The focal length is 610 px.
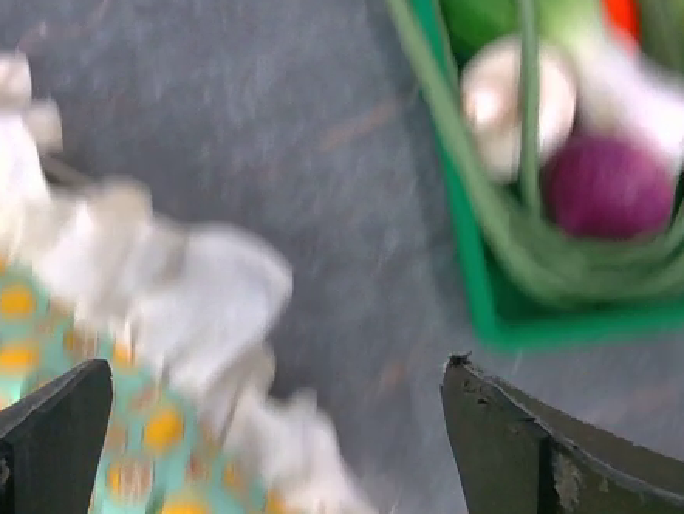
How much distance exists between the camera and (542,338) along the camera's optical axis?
0.35m

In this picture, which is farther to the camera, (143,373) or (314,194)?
(314,194)

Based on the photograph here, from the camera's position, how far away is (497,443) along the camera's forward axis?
0.379ft

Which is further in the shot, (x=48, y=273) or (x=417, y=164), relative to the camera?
(x=417, y=164)

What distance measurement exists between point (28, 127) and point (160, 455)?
16.7cm

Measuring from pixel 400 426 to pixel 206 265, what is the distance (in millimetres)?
176

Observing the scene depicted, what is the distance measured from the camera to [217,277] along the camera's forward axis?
11.49 inches

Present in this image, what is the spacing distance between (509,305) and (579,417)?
89mm

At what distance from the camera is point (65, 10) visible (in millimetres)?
453

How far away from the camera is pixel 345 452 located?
0.38m

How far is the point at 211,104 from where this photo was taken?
438 millimetres

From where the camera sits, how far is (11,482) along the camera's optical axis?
0.09 metres

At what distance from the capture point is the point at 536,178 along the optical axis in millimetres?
387

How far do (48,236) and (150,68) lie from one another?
0.667ft

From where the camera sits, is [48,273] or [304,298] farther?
[304,298]

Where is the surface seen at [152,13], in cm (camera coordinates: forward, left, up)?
(45.5, 14.3, 18.3)

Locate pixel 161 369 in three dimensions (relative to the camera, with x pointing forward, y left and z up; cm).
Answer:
(27.3, 8.4, -5.2)

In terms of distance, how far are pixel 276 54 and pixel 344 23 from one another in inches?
2.19

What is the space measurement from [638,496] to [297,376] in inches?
13.01

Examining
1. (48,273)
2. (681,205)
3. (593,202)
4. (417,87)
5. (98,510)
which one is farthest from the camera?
(417,87)

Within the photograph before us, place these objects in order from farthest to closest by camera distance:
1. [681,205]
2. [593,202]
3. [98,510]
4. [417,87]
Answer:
[417,87] > [681,205] > [593,202] > [98,510]

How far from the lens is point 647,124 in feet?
1.21

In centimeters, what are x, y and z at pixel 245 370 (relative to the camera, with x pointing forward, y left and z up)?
(29.9, 4.9, -5.7)
